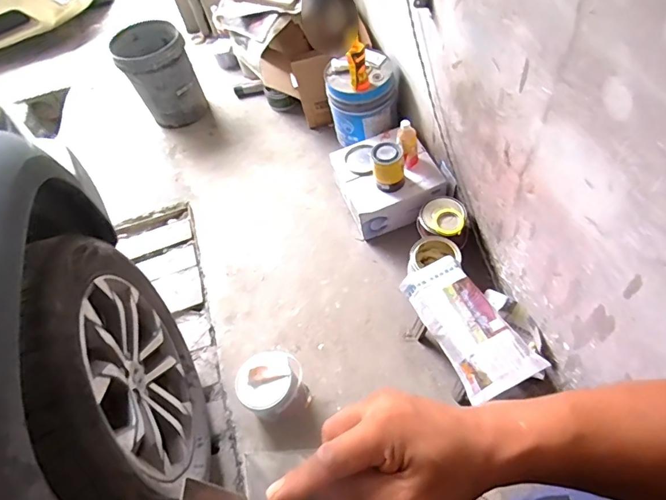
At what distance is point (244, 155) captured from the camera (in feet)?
6.73

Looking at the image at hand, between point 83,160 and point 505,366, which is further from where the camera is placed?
point 83,160

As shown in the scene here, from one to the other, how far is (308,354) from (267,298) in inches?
10.42

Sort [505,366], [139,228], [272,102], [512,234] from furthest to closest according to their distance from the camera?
[272,102] → [139,228] → [512,234] → [505,366]

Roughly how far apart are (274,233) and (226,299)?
1.014 ft

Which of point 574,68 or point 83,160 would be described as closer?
point 574,68

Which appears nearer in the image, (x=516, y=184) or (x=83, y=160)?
(x=516, y=184)

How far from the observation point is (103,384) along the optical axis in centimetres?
90.7

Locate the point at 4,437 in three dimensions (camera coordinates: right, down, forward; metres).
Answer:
(-0.406, 0.233, 0.580)

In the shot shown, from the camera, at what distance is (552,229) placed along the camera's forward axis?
998mm

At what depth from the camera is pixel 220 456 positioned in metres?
1.32

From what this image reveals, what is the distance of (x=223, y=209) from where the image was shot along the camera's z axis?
6.072 feet

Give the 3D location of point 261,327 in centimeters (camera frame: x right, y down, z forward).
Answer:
(-23.6, 26.2, 150.4)

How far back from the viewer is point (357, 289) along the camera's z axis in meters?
1.50

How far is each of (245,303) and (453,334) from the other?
772mm

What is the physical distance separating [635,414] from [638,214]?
1.904 ft

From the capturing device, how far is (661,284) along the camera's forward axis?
0.73 meters

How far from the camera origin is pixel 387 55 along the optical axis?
1695 millimetres

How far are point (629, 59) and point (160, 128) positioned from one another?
2.12 m

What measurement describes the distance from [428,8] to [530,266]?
786 millimetres

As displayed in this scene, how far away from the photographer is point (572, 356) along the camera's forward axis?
1.11m

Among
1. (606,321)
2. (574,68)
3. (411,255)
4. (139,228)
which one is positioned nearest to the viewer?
(574,68)

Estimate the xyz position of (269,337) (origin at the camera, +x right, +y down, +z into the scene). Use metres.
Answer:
(-0.208, 0.291, 1.482)
